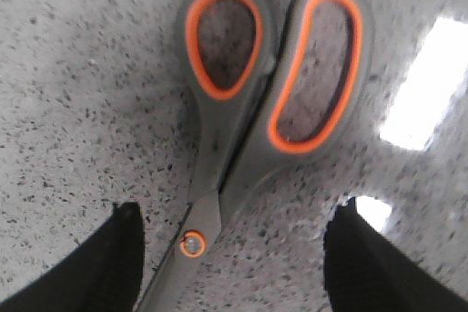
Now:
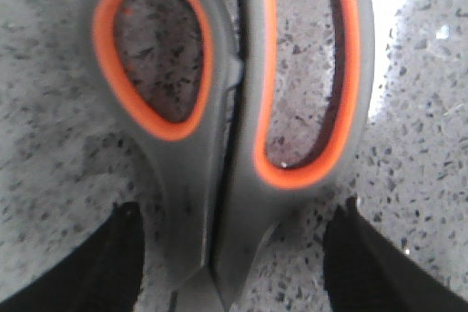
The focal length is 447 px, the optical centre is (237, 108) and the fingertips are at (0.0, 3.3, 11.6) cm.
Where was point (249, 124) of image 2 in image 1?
[270, 101]
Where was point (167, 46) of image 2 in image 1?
[231, 39]
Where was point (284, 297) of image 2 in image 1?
[265, 234]
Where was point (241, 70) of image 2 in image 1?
[275, 66]
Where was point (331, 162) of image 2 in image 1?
[319, 142]
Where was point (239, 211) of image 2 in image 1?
[247, 158]
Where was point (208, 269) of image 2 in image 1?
[218, 192]
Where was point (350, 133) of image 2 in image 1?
[337, 125]
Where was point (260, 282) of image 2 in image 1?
[251, 218]
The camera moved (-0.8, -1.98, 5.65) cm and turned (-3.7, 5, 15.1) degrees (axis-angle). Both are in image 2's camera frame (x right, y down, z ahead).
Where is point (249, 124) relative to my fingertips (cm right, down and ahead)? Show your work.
Same point in image 1: (270, 101)
Lens distortion: small
With the camera's turn undone = (270, 101) rotated by (3.7, -5, -15.1) degrees = (225, 69)
Disparity in y = 69 − 124 = -55 px
Pixels from centre = 69 − 108 = -39 px
Depth = (focal length × move down − pixels from centre × move ahead) / disparity = (447 × (-1.98) − (-39) × 5.65) / (-55) = (-885.06 − (-220.35)) / (-55) = -664.71 / (-55) = 12.1 cm
Right of the camera = (x − centre x) × depth / focal length = (249 − 237) × 12.1 / 447 = 0.3 cm
Down from the camera = (y − centre y) × depth / focal length = (124 − 108) × 12.1 / 447 = 0.4 cm
From the fingertips = (right, down, depth) − fingertips = (0.3, 0.4, 12.1) − (0.0, 3.3, 11.6) = (0.3, -2.9, 0.5) cm
Would closing now pinch that exact spot? no
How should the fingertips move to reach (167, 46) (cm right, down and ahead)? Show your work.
Same point in image 1: (231, 39)
Lens distortion: small
With the camera's turn undone = (231, 39) rotated by (3.7, -5, -15.1) degrees = (170, 18)
Disparity in y = 18 − 46 = -28 px
Pixels from centre = 18 − 108 = -90 px
Depth = (focal length × move down − pixels from centre × move ahead) / disparity = (447 × (-1.98) − (-90) × 5.65) / (-28) = (-885.06 − (-508.5)) / (-28) = -376.56 / (-28) = 13.4 cm
Right of the camera = (x − centre x) × depth / focal length = (167 − 237) × 13.4 / 447 = -2.1 cm
Down from the camera = (y − centre y) × depth / focal length = (46 − 108) × 13.4 / 447 = -1.9 cm
From the fingertips = (right, down, depth) − fingertips = (-2.1, -1.9, 13.4) − (0.0, 3.3, 11.6) = (-2.1, -5.2, 1.8) cm
Would closing now pinch that exact spot? no
